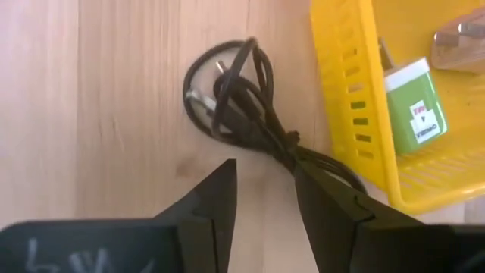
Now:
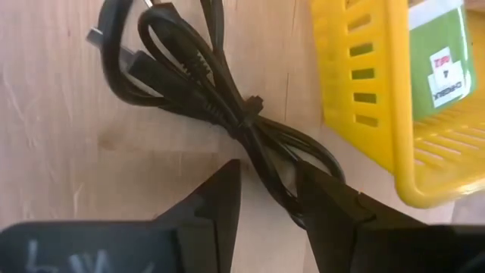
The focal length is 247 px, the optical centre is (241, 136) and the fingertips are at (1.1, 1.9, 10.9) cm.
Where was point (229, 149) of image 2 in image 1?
[274, 171]
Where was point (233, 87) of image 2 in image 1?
[278, 123]
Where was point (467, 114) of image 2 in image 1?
[444, 148]
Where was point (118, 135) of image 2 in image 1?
[191, 165]
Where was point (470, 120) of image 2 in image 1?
[447, 153]
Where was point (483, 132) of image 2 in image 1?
[457, 162]
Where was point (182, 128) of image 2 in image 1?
[238, 158]
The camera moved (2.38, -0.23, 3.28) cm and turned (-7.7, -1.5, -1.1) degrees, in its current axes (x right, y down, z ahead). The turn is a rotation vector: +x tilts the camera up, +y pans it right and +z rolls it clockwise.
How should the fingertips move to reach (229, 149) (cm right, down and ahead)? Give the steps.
Match in image 1: (274, 171)
Lens distortion: small
Without the rotation = (274, 171) rotated by (7.7, 1.5, 1.1) degrees = (280, 138)
Disparity in x = 280 - 229 = 51 px
Pixels from centre = 280 - 241 = 39 px
Depth = (focal length * move right - pixels from centre * move ahead) / disparity = (247 * 2.38 - 39 * 3.28) / 51 = (587.86 - 127.92) / 51 = 459.94 / 51 = 9.0 cm
Right of the camera = (x - centre x) * depth / focal length = (229 - 241) * 9.0 / 247 = -0.4 cm
Down from the camera = (y - centre y) * depth / focal length = (149 - 136) * 9.0 / 247 = 0.5 cm
From the fingertips = (right, down, depth) - fingertips = (-0.4, 0.5, 9.0) - (1.1, 1.9, 10.9) = (-1.5, -1.4, -1.9) cm
Between the fingers? no
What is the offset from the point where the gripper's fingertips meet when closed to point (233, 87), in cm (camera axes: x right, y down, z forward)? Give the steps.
Match in image 1: (278, 123)
Lens distortion: small
Without the rotation = (278, 123) rotated by (7.7, 1.5, 1.1) degrees = (286, 90)
Disparity in x = 286 - 233 = 53 px
Pixels from centre = 286 - 241 = 45 px
Depth = (focal length * move right - pixels from centre * move ahead) / disparity = (247 * 2.38 - 45 * 3.28) / 53 = (587.86 - 147.6) / 53 = 440.26 / 53 = 8.3 cm
Right of the camera = (x - centre x) * depth / focal length = (233 - 241) * 8.3 / 247 = -0.3 cm
Down from the camera = (y - centre y) * depth / focal length = (87 - 136) * 8.3 / 247 = -1.6 cm
From the fingertips = (right, down, depth) - fingertips = (-0.3, -1.6, 8.3) - (1.1, 1.9, 10.9) = (-1.4, -3.5, -2.6) cm
Between the fingers? no
